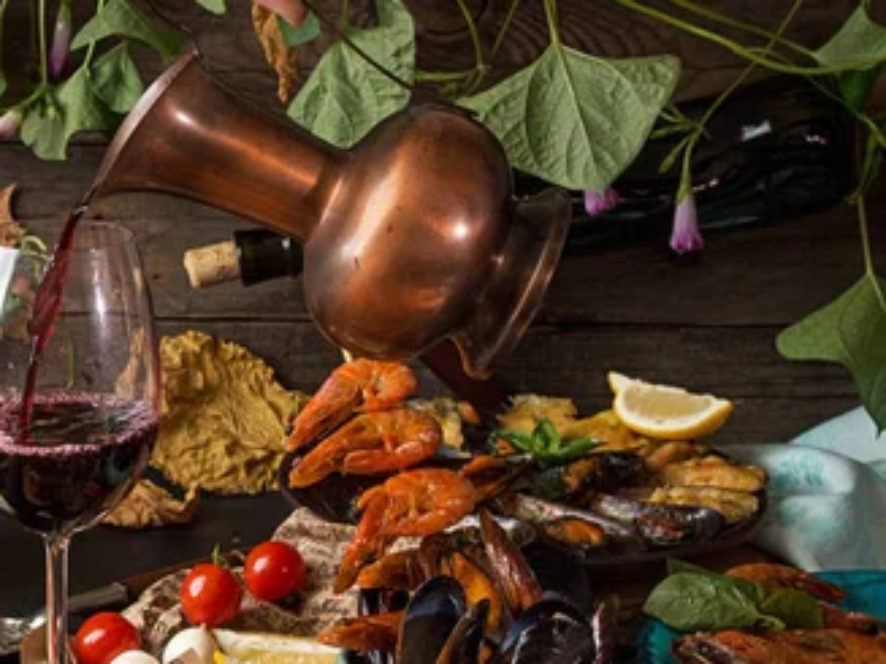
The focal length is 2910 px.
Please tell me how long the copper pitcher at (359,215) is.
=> I'd guess 17.4 cm.
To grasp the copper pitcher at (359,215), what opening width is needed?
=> roughly 9.0 cm
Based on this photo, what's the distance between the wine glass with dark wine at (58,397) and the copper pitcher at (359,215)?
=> About 16.6 cm, straight-line.
